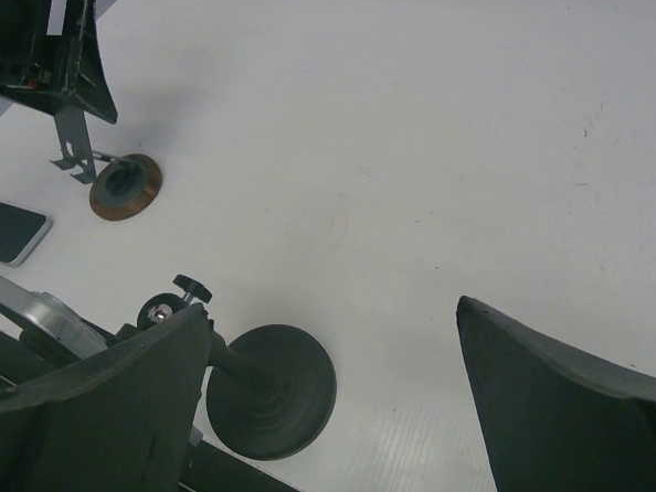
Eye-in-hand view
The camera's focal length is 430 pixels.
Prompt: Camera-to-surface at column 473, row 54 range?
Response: roughly 52.9 cm

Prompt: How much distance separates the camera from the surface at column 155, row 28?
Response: roughly 72.6 cm

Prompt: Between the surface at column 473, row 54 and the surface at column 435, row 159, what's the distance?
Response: roughly 17.3 cm

